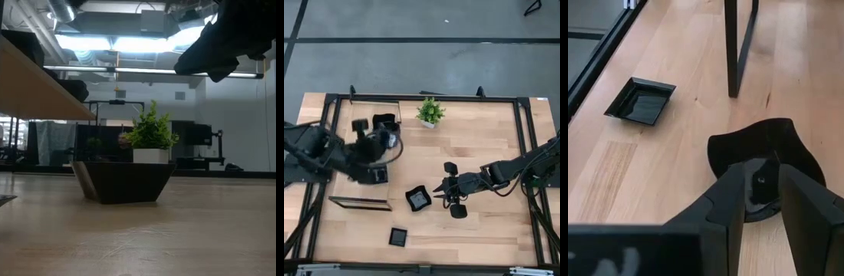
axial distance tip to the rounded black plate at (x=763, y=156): 11.0 centimeters
